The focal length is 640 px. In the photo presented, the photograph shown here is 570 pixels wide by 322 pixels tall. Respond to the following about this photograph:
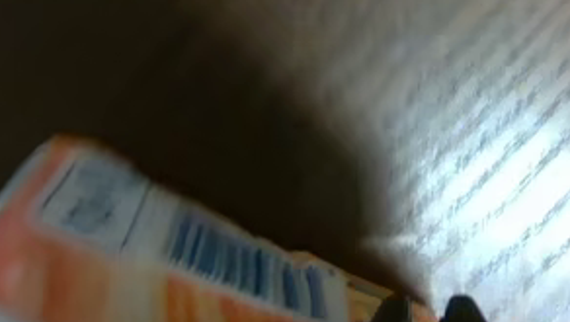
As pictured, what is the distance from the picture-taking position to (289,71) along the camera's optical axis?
98 mm

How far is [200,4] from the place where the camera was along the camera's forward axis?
0.309 feet

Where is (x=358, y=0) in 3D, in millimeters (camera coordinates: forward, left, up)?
(94, -11, 24)

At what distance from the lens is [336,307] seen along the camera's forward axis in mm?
103

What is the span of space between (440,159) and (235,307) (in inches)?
1.56

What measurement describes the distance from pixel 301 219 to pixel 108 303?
32mm

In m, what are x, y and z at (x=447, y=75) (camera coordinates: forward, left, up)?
(0.099, -0.026, 0.014)

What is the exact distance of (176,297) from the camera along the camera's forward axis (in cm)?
9.3

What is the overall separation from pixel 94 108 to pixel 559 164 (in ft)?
0.25

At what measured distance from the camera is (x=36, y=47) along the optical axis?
96 millimetres

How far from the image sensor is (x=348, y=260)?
0.366ft

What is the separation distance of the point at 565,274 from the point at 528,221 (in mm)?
15

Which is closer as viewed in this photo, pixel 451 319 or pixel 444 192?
pixel 451 319

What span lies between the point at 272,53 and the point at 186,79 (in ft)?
0.04

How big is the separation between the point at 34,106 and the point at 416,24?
5.7cm

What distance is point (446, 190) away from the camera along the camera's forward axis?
107 millimetres

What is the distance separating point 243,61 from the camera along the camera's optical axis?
0.10 m

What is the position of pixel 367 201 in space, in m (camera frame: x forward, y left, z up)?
(0.107, -0.014, -0.007)

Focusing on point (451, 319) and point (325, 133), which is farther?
point (325, 133)

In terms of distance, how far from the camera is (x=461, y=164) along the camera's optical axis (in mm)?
105
